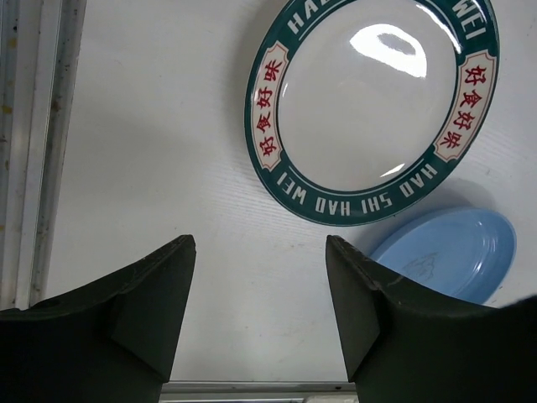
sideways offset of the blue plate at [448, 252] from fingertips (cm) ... 20.6 right
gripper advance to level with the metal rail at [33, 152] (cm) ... 8.9
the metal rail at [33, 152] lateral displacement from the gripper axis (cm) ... 15.7 left
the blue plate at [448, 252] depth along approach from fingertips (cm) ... 10.8
